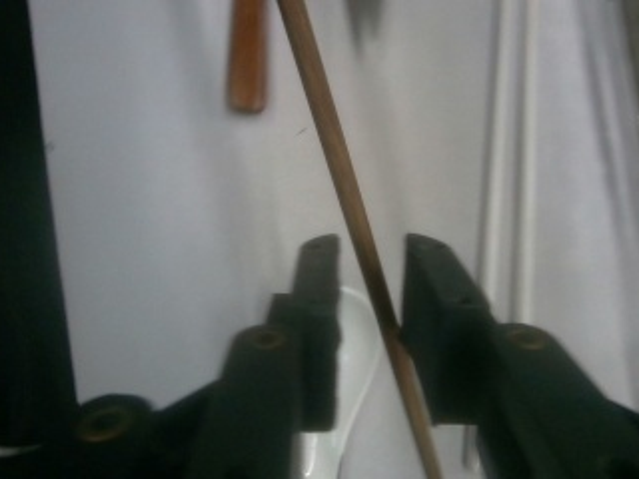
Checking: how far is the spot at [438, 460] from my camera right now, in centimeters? 18.6 centimeters
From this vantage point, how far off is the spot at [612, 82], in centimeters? 20.7 centimeters
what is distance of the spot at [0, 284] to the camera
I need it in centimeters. 19.9 centimeters
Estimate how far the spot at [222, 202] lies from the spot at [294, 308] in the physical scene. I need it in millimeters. 108 millimeters
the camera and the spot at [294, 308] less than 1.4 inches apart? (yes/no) no
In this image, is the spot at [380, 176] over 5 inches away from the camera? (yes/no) yes
